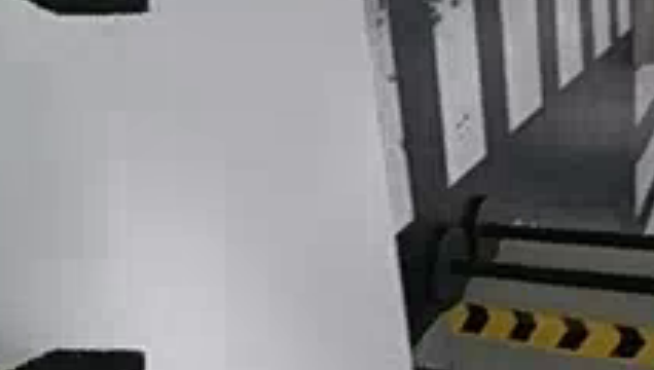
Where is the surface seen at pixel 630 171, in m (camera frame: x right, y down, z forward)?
(2.880, -0.131, 6.098)

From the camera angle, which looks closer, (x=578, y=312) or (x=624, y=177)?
(x=578, y=312)

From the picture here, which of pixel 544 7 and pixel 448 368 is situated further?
pixel 544 7

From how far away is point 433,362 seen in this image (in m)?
2.563

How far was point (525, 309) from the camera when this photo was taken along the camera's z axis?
2549 millimetres

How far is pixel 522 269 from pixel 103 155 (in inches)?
87.04

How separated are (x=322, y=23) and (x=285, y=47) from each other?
4.9cm

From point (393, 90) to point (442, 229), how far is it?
659 mm

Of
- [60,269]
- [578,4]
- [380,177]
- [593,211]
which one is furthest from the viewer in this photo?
[593,211]

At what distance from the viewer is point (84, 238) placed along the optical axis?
350mm

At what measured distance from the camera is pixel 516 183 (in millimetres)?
3290

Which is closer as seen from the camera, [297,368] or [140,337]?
[140,337]

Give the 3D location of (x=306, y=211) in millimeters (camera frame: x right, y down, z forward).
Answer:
(-14, 20, 502)

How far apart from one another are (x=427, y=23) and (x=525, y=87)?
116.9 centimetres

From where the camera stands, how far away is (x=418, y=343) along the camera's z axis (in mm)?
2447

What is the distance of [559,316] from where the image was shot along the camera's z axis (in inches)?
95.27

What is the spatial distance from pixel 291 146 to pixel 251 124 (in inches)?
1.76

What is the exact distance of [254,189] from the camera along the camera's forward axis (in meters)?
0.454

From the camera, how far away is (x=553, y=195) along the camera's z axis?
12.718ft

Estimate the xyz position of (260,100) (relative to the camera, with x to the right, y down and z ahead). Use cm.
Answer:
(-4.3, -5.7, 45.4)

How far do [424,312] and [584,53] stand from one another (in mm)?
2679

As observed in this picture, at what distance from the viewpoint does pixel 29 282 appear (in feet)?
1.071

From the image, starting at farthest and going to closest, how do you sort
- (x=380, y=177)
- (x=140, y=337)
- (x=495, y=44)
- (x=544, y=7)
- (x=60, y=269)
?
(x=544, y=7)
(x=495, y=44)
(x=380, y=177)
(x=140, y=337)
(x=60, y=269)
